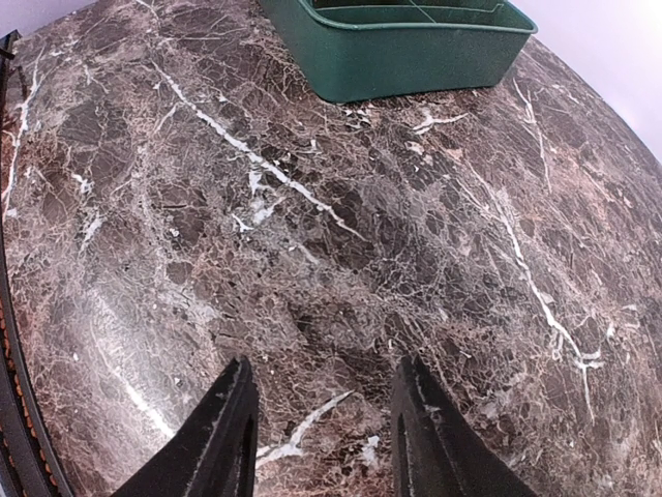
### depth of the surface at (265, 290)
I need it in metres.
0.210 metres.

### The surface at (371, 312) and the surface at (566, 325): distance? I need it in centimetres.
15.2 centimetres.

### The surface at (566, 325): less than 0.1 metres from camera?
No.

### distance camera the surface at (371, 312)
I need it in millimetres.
209 millimetres.

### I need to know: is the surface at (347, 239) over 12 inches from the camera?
No.

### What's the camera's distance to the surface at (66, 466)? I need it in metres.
0.147 metres.

